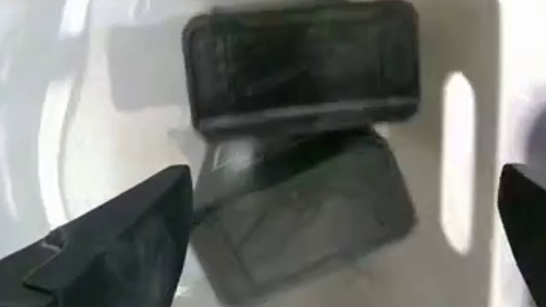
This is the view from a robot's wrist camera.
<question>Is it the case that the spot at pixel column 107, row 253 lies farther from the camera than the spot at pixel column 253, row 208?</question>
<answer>No</answer>
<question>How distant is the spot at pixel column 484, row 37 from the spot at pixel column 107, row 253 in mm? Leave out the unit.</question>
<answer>105</answer>
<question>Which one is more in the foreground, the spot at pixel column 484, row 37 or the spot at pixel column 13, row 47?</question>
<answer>spot at pixel column 484, row 37</answer>
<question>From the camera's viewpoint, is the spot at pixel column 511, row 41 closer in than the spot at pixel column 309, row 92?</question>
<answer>No</answer>
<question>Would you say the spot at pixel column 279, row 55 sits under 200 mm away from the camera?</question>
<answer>Yes</answer>
